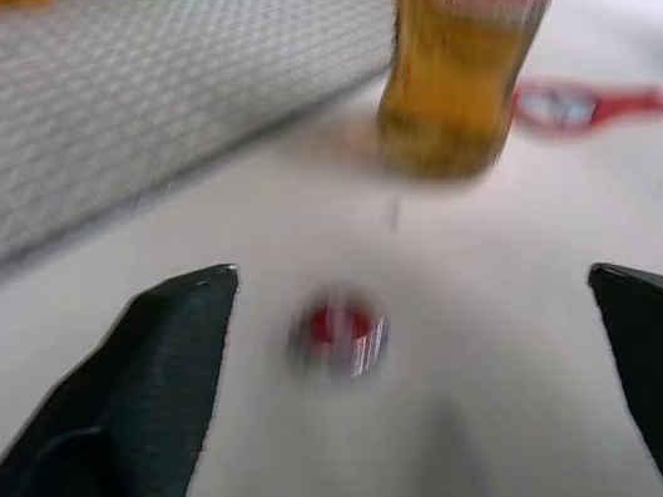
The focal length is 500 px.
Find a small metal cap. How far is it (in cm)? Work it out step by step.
Pixel: (339, 338)
Edge pixels: (300, 317), (380, 357)
Span in the image = √((380 - 300)² + (357 - 317)²) = 89 px
Actual span ≈ 2.6 cm
Depth = focal length · actual span / span in the image = 500 · 2.6 / 89 = 14.6 cm
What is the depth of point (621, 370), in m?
0.088
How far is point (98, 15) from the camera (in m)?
0.268
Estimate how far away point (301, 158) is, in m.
0.196
